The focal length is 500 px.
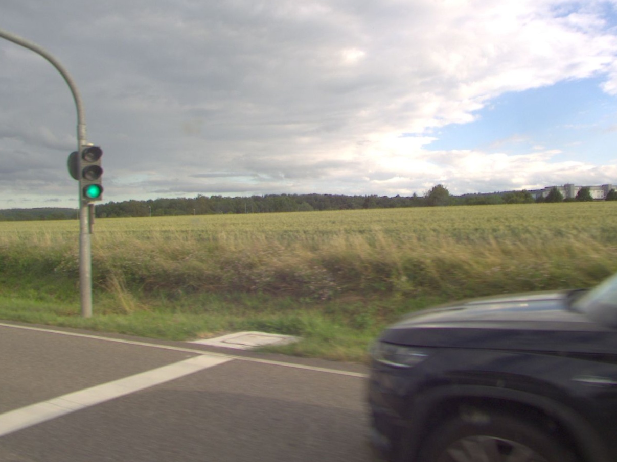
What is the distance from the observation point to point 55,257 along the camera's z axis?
16.8m

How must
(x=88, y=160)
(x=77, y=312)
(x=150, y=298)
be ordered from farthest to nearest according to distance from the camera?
(x=150, y=298) > (x=77, y=312) > (x=88, y=160)

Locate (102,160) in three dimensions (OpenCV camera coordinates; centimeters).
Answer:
(-437, -143, 1065)

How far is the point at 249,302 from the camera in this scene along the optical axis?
1154 centimetres

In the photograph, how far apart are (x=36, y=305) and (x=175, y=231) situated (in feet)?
42.7

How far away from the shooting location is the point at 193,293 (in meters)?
12.9

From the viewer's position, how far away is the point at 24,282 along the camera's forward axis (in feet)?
55.7

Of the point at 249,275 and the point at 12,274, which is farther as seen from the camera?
the point at 12,274

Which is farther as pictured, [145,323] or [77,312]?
[77,312]

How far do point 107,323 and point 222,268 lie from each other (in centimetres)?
446

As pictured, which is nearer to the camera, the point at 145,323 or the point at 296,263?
the point at 145,323

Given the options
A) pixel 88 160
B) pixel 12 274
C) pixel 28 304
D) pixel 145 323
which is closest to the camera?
pixel 145 323

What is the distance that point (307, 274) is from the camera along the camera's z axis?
442 inches

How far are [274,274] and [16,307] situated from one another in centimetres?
602

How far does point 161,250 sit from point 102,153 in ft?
17.0

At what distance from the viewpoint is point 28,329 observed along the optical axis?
8710 millimetres

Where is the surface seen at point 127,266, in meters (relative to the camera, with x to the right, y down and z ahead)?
(-5.27, 0.99, 14.59)

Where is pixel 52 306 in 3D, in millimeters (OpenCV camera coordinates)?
(-5997, 1693, 11773)

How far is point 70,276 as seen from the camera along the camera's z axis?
637 inches

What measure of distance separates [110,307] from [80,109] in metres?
4.23

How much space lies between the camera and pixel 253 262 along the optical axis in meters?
12.7

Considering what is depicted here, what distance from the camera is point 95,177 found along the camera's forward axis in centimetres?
1057

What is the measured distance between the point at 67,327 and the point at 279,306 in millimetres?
4277
